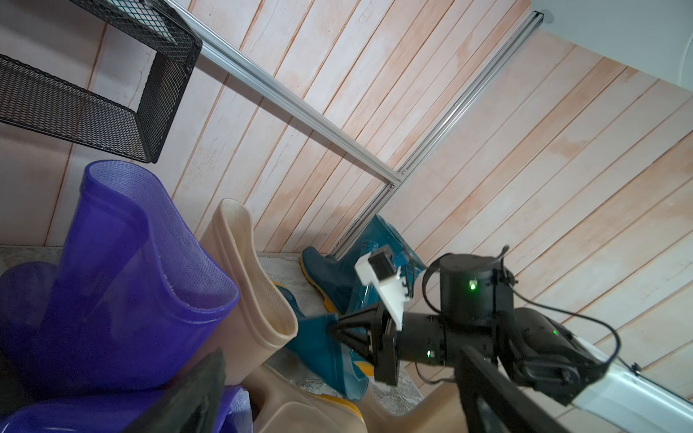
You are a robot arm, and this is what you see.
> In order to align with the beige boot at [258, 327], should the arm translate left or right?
left
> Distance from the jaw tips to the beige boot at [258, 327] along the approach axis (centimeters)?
~7.1 centimeters
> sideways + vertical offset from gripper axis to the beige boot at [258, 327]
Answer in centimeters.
6.4 centimeters to the left, 6.6 centimeters down
